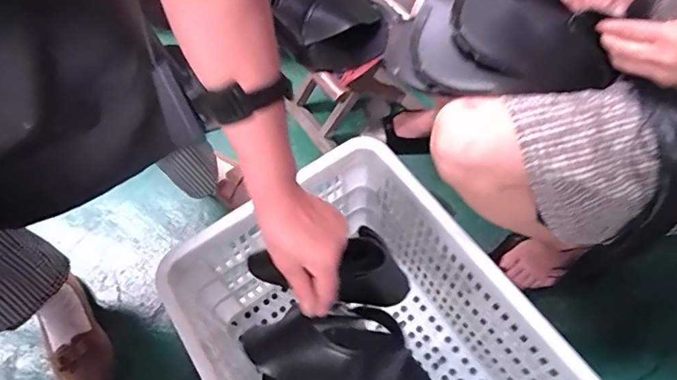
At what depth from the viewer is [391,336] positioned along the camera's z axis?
515mm

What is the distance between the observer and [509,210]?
0.588 m

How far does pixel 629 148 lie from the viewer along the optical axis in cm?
51.0

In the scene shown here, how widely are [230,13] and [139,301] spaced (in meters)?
0.724

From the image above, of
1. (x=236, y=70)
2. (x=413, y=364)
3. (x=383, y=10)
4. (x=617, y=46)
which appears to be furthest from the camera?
(x=383, y=10)

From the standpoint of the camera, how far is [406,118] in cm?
102.2

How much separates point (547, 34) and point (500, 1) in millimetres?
65

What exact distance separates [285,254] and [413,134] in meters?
0.599

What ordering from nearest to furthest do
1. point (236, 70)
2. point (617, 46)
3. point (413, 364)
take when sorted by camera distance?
point (236, 70)
point (617, 46)
point (413, 364)

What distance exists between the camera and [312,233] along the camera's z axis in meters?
0.458

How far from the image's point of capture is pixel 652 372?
31.42 inches

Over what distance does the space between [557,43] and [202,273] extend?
1.797 feet

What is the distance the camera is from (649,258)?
2.522 feet

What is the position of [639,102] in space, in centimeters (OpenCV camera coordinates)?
(33.2, -9.7, 52.6)

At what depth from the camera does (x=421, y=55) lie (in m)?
0.556

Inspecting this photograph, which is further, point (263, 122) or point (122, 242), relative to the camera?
point (122, 242)

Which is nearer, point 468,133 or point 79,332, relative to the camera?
point 468,133

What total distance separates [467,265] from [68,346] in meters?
0.655

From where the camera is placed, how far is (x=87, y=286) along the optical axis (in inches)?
36.86

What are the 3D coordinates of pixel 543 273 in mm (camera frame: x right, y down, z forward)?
(356, 142, 857)

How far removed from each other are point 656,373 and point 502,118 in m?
0.578

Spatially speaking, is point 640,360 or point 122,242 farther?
point 122,242

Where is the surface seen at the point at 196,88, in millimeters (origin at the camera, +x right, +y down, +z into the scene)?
(-116, -85, 406)
